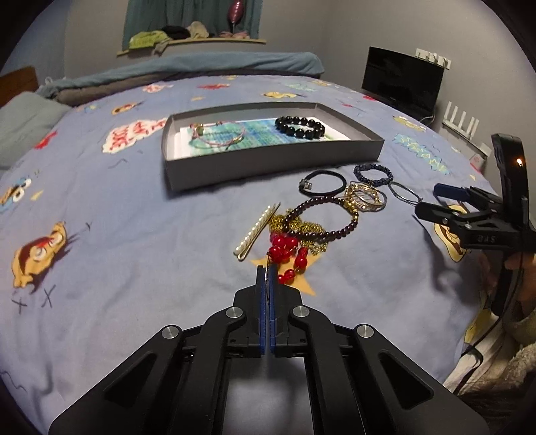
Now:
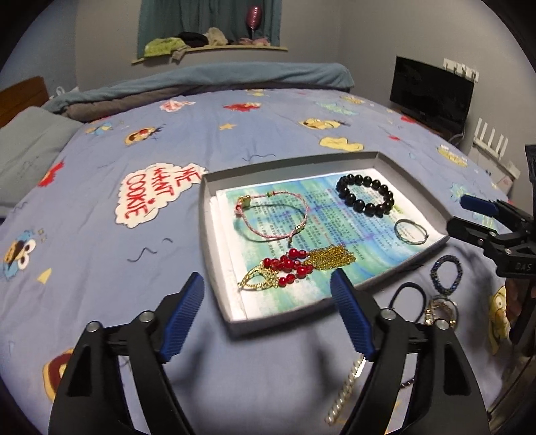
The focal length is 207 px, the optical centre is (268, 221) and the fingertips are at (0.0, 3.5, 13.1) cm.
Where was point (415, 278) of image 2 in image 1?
[336, 170]
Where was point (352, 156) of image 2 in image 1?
[293, 105]
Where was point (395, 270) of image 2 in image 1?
[314, 162]
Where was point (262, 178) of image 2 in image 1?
[216, 118]
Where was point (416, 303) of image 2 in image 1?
[335, 184]
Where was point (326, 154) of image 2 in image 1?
[268, 102]
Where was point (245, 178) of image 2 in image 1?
[203, 117]
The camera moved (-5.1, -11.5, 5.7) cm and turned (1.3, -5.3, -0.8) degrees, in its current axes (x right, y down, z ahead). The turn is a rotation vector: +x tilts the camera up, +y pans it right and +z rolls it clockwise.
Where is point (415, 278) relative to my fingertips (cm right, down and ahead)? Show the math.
In image 1: (336, 170)
Lens distortion: too large to triangulate
Depth ~ 17.1 cm
Right of the camera ~ 15.6 cm
Down from the camera ~ 6.0 cm
From the fingertips = (right, down, depth) - fingertips = (15.6, 6.0, 17.1) - (0.0, 3.5, 13.1) = (15.6, 2.5, 4.0) cm
Between the fingers? no
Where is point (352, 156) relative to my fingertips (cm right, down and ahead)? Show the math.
In image 1: (293, 105)
Lens distortion: too large to triangulate
Depth ~ 30.1 cm
Right of the camera ~ 13.7 cm
Down from the camera ~ -10.4 cm
From the fingertips = (right, down, depth) - fingertips = (13.7, -10.4, 30.1) - (0.0, 3.5, 13.1) = (13.7, -13.9, 17.0) cm
Between the fingers? no
